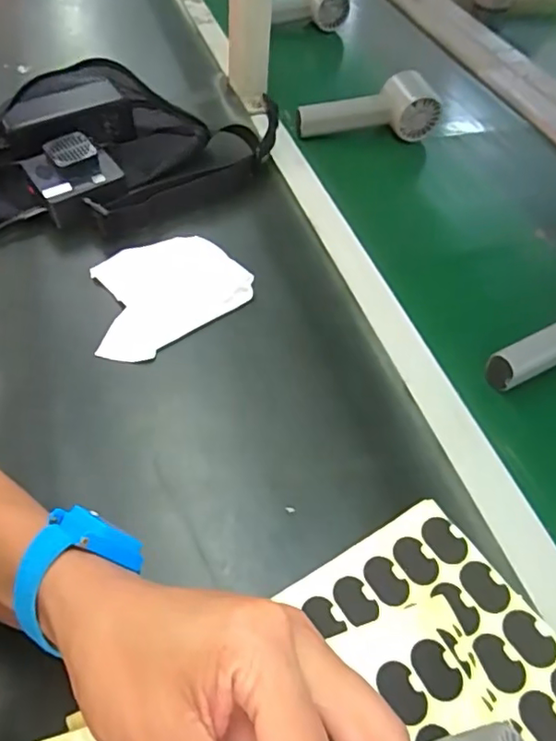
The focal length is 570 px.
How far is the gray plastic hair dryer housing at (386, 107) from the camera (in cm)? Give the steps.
Endpoints: (297, 108), (441, 107)
Actual size ~ 16.4 cm
Size in the image = sqrt((441 - 297)**2 + (108 - 107)**2) = 144 px
Depth = focal length * actual size / size in the image = 570 * 16.4 / 144 = 64.9 cm
